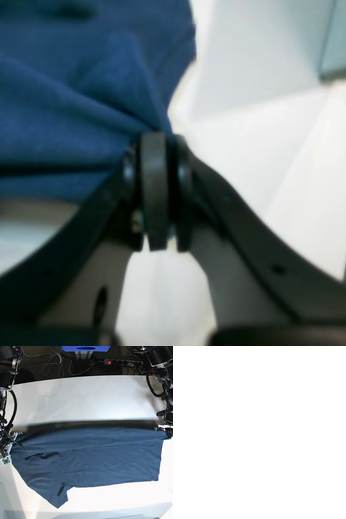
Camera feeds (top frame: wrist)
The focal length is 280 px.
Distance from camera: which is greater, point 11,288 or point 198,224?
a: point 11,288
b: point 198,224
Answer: b
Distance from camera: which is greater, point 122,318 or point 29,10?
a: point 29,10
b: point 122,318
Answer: b
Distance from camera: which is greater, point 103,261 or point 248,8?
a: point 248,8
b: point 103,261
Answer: a
